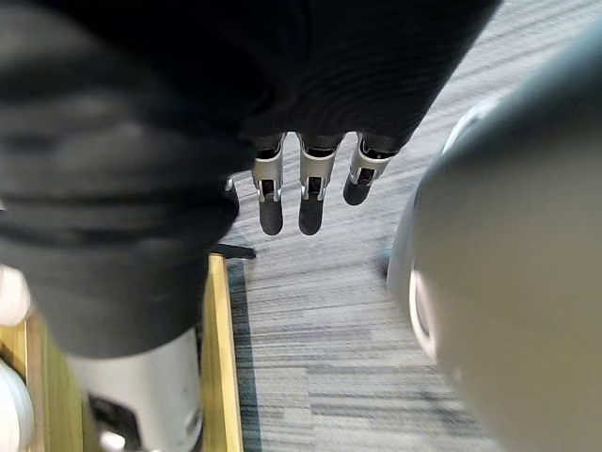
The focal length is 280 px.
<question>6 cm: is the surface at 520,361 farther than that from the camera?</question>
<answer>Yes</answer>
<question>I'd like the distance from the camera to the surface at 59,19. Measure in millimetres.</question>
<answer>30 mm</answer>
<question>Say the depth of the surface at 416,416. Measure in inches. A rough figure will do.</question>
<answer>19 in</answer>
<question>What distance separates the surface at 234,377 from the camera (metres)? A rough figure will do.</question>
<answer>0.58 m</answer>
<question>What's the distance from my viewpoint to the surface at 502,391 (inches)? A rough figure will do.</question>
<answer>5 in</answer>
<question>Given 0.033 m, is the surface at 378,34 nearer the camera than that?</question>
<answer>No</answer>
